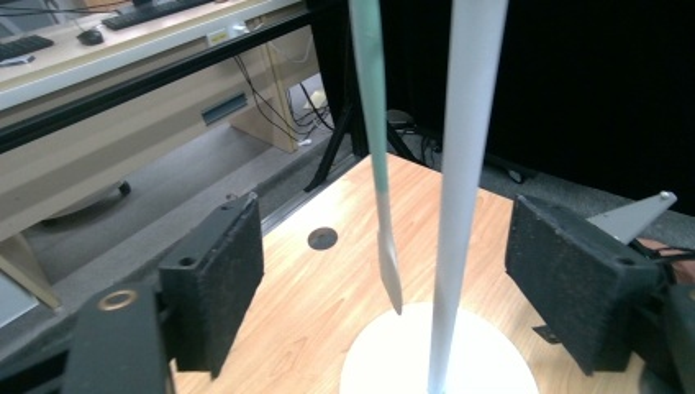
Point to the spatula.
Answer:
(377, 164)

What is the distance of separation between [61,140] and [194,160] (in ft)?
2.65

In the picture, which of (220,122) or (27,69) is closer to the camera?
(27,69)

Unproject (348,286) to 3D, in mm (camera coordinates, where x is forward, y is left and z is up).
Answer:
(505, -3, -128)

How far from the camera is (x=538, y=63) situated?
112.9 centimetres

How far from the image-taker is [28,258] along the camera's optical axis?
53.18 inches

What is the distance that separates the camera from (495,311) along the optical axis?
45.1cm

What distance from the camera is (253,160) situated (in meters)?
1.84

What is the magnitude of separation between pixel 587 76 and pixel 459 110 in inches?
46.34

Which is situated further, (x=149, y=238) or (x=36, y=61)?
(x=149, y=238)

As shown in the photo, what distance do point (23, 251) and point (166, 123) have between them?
0.75 metres

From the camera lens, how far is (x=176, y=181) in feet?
5.83

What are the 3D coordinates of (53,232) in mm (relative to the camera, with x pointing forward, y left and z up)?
(1593, 1326, -163)

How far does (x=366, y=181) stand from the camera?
26.62 inches

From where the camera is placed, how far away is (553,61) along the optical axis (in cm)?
109.9

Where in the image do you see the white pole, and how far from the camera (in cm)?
(463, 197), 18.2 cm

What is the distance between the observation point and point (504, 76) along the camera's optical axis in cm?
123.0

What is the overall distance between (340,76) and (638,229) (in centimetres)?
149.0

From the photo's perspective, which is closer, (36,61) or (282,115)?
(36,61)
